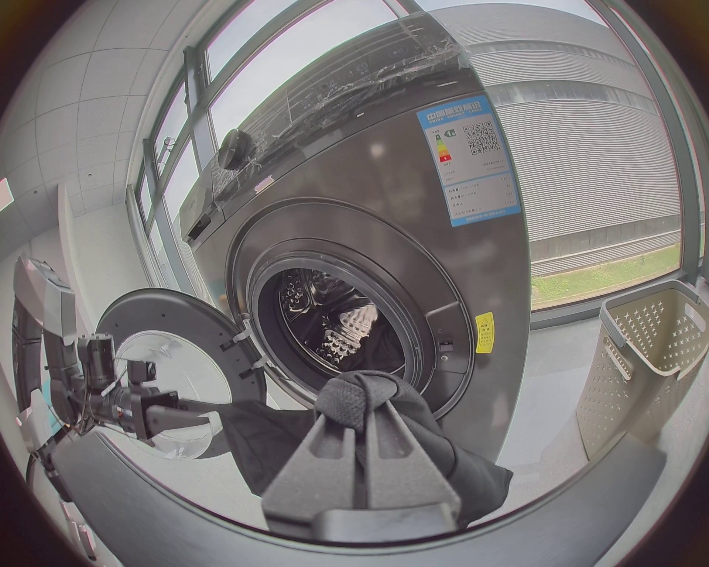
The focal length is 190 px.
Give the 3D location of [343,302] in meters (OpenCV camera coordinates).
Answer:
(-0.037, 0.062, 0.634)

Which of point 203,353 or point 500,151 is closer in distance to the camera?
point 500,151

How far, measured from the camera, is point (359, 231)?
204 mm

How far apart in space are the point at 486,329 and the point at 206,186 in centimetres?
47.3

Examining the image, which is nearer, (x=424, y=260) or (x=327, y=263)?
(x=424, y=260)

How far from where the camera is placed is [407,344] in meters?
0.24

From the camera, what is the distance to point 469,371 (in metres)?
0.21

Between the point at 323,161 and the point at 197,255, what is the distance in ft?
1.26

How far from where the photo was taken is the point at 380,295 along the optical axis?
0.737 ft

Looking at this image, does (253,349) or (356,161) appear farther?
(253,349)

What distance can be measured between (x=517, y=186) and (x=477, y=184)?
38 mm

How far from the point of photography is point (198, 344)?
31.8 cm

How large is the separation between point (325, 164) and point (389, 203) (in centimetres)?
8.0

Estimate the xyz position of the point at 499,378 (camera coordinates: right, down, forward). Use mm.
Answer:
(188, 125, 197)

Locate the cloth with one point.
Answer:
[365, 402]

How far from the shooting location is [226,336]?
13.60 inches

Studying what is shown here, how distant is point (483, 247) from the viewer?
157 mm

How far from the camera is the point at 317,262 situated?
9.47 inches
